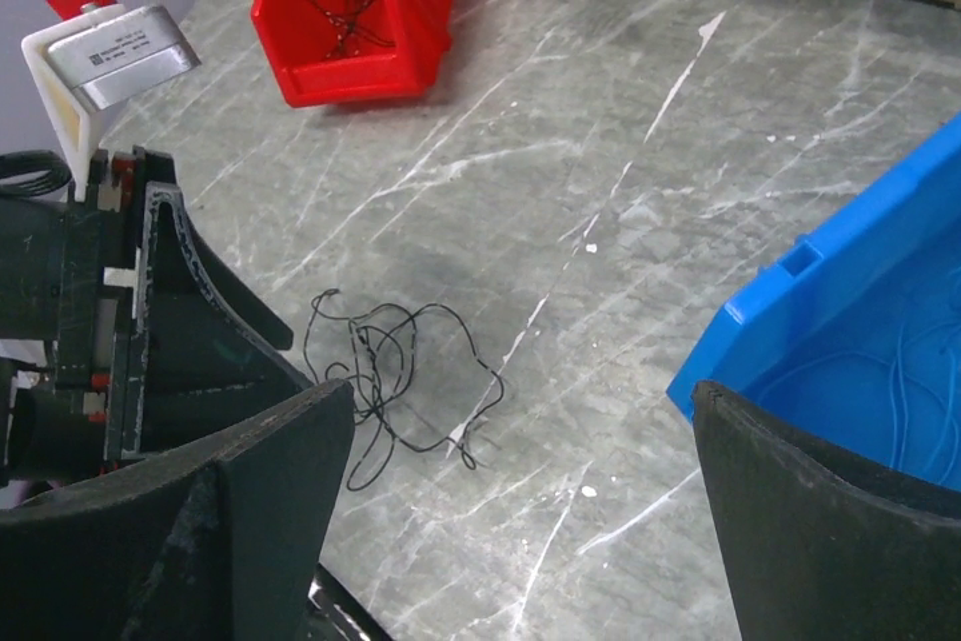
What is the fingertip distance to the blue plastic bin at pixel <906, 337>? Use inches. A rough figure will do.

9 in.

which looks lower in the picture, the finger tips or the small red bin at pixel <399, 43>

The finger tips.

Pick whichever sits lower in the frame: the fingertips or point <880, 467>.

Point <880, 467>.

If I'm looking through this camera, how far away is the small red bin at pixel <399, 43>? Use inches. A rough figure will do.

15 in.

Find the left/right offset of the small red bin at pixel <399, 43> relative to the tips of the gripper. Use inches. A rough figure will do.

4 in left.

